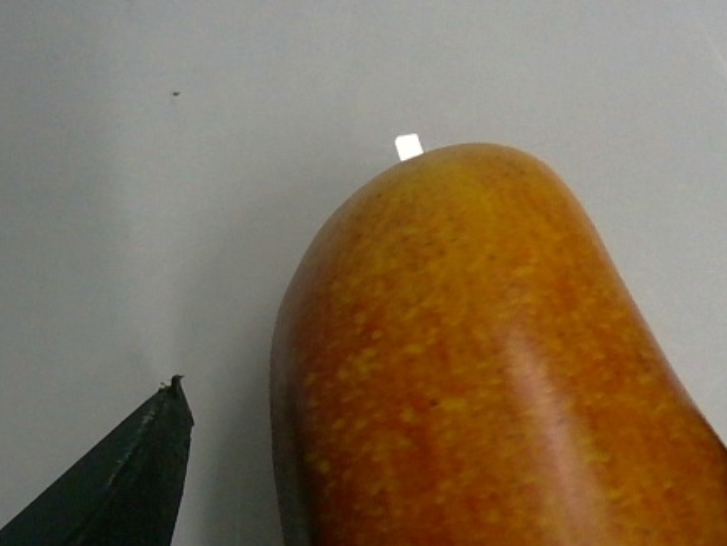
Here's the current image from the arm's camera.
the spot at pixel column 674, row 70 depth estimate - 17.6 cm
the spot at pixel column 230, row 251 depth (from camera) - 14.0 cm
the spot at pixel column 112, row 434 depth estimate - 8.7 cm
sensor-to-spot at pixel column 466, row 416 distance - 6.9 cm
the spot at pixel column 586, row 241 depth estimate - 8.5 cm
the spot at pixel column 567, row 463 observed depth - 6.7 cm
the spot at pixel column 112, row 434 to the spot at pixel column 466, row 416 dist - 4.6 cm
